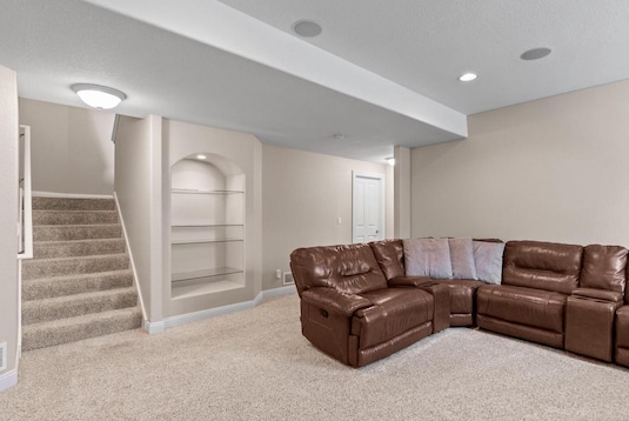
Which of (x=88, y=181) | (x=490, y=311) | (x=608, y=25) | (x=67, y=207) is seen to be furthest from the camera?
(x=88, y=181)

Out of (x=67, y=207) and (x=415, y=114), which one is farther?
(x=67, y=207)

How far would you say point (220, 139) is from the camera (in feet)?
14.1

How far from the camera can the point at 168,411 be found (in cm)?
213

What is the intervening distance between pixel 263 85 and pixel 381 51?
3.52ft

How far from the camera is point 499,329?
3282 mm

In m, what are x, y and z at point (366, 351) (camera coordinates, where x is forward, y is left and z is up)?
(2.63, -0.43, -1.17)

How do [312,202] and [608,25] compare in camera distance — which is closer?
[608,25]

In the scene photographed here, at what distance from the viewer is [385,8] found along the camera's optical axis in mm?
2236

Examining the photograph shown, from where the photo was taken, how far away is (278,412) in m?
2.07

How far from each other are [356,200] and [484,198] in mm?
2628

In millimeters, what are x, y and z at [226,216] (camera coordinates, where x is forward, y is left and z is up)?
(4947, 1317, -103)

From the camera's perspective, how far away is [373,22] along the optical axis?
2.41 m

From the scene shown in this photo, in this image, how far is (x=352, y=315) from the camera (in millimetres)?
2645

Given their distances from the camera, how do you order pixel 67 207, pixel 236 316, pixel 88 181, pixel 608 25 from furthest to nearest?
1. pixel 88 181
2. pixel 67 207
3. pixel 236 316
4. pixel 608 25

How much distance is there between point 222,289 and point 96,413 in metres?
2.22

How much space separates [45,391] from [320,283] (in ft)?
7.33

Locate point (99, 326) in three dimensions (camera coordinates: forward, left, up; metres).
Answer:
(3.55, 2.28, -1.24)

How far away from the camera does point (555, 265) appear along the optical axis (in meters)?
3.42

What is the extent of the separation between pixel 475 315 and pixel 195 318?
3308mm

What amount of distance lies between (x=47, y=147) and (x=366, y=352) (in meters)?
6.42

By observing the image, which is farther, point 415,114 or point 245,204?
point 245,204

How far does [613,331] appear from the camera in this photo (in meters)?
2.57
